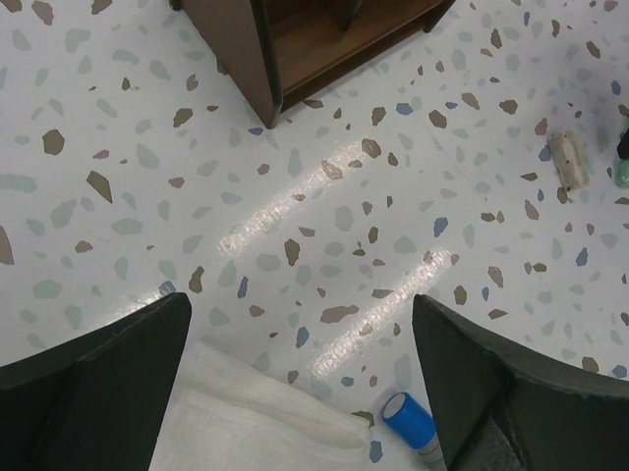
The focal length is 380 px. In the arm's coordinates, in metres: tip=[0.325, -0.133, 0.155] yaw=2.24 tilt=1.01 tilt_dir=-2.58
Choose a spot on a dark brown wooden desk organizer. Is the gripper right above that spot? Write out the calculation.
Dark brown wooden desk organizer: at (344, 29)
Spot straight below the gripper: (274, 301)
Offset right in the image ≈ 0.044 m
Offset up in the image ≈ 0.197 m
Image right, in the arm's axes = (cos(yaw), sin(yaw)) = (cos(2.24), sin(2.24)) = (-0.620, 0.784)
Image up, in the arm's axes = (-sin(yaw), cos(yaw)) = (-0.784, -0.620)
Move = offset right · image right + offset up · image up = 0.044 · (-0.620, 0.784) + 0.197 · (-0.784, -0.620) = (-0.182, -0.088) m
Target = tip + move = (0.325, -0.133) + (-0.182, -0.088) = (0.143, -0.221) m
Distance to move = √((-0.182)² + (-0.088)²) = 0.202 m
Lined up (within 0.02 m)? 0.202 ≥ 0.02, so no
